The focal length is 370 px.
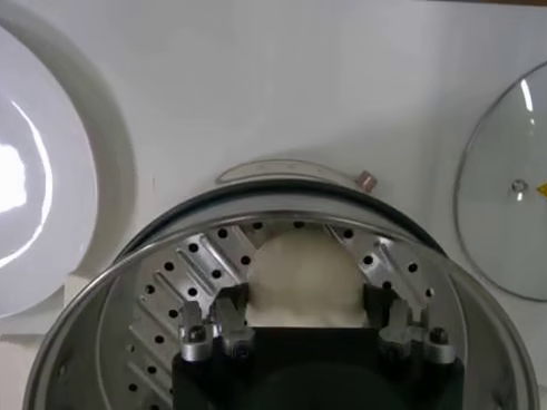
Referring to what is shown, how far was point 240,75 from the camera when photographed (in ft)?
1.20

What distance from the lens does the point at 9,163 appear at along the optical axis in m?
0.38

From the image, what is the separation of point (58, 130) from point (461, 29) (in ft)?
1.34

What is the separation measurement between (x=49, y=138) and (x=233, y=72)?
19.2 cm

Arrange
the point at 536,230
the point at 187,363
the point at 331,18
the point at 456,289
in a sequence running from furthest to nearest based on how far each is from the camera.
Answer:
the point at 536,230 > the point at 331,18 > the point at 456,289 > the point at 187,363

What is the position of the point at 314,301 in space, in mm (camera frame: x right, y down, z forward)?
(26, 59, 224)

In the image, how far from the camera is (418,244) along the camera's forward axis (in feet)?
0.67

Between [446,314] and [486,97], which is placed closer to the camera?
[446,314]

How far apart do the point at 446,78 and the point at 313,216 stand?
0.27 m

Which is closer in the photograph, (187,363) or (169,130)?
(187,363)

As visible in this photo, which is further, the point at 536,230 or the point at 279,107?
the point at 536,230

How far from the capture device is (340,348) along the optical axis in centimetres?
14.7

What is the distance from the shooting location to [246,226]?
0.25m

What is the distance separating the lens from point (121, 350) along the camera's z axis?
27.9cm

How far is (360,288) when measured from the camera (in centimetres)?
23.1

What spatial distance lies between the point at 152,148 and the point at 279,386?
312mm

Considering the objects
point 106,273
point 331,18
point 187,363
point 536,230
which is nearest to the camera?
point 187,363

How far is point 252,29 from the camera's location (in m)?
0.35

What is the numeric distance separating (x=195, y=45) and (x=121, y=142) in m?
0.12

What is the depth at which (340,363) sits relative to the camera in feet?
0.45

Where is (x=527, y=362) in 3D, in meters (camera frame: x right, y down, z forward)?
(0.138, 0.086, 0.191)

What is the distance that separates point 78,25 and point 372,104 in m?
0.30

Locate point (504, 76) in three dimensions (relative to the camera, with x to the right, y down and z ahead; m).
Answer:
(0.241, -0.134, 0.368)
